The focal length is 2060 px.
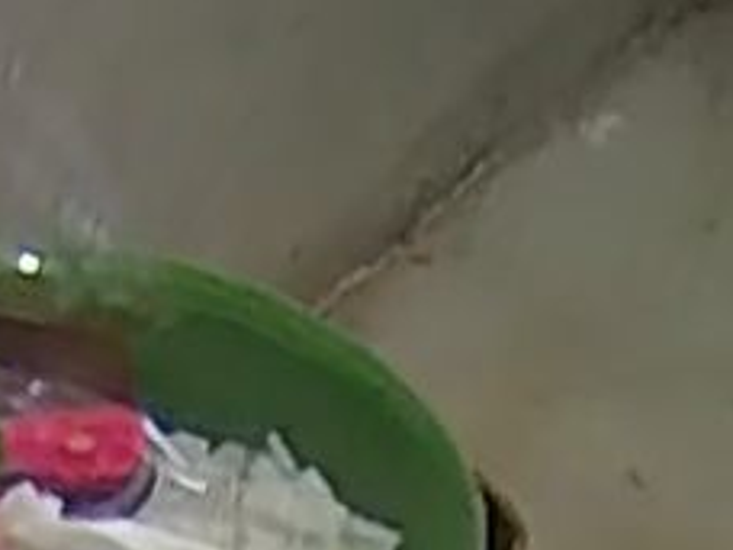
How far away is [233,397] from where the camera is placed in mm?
1135

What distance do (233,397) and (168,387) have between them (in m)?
0.039

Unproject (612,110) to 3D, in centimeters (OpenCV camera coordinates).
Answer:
(22.8, -15.2, 194.5)

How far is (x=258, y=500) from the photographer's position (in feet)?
3.525

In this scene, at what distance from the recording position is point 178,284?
1137 mm

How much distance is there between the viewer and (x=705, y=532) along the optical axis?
4.845 feet

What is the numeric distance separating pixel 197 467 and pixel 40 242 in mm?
156

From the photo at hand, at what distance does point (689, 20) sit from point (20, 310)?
3.294ft

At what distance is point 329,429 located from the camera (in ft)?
3.616

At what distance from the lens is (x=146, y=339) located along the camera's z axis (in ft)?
3.752

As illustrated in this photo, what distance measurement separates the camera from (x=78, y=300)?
1.146 meters

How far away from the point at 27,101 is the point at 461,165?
1.802ft

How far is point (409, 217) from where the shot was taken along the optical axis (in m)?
1.711

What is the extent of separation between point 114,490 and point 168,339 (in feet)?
0.468

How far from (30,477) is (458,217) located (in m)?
0.708

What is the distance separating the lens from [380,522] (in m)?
1.061

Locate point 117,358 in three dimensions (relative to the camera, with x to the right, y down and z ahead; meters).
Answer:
(-0.136, 0.046, 1.125)

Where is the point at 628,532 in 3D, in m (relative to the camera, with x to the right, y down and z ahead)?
(0.187, 0.184, 1.476)
